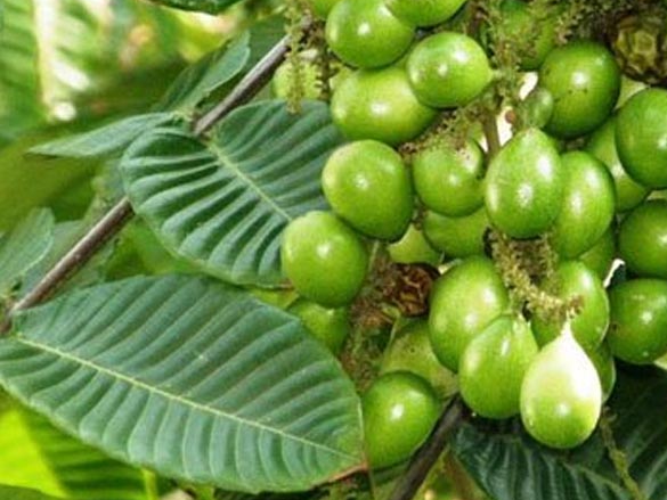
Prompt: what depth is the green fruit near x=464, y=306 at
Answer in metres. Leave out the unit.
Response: 0.865

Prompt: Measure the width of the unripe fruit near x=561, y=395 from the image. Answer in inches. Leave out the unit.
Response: 0.8

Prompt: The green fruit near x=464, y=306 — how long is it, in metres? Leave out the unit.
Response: 0.032

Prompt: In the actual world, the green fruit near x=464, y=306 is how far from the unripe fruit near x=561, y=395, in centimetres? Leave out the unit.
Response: 5.8

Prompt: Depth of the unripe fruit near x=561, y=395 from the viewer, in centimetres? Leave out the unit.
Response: 81.8

